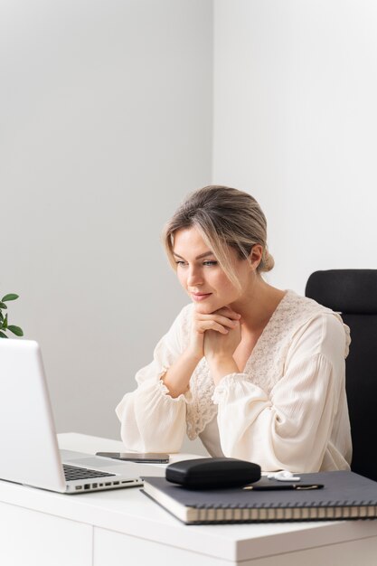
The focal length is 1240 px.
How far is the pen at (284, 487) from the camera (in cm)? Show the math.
Edge pixels: (244, 488), (323, 486)
Real span parallel to the image plane ~ 12.3 cm
Span in the image = sqrt((323 - 244)**2 + (488 - 486)**2) = 79 px
Depth = focal length * real span / span in the image = 1240 * 12.3 / 79 = 193.1 cm
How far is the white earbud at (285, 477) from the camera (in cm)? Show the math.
Edge pixels: (266, 474), (300, 477)
Real span parallel to the image plane ~ 5.4 cm
Span in the image = sqrt((300 - 266)**2 + (477 - 474)**2) = 34 px
Depth = focal length * real span / span in the image = 1240 * 5.4 / 34 = 196.9 cm
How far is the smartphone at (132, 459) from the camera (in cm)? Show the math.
Edge pixels: (96, 455), (169, 457)
Real span parallel to the image plane ~ 14.8 cm
Span in the image = sqrt((169 - 96)**2 + (457 - 455)**2) = 73 px
Depth = focal length * real span / span in the image = 1240 * 14.8 / 73 = 251.4 cm
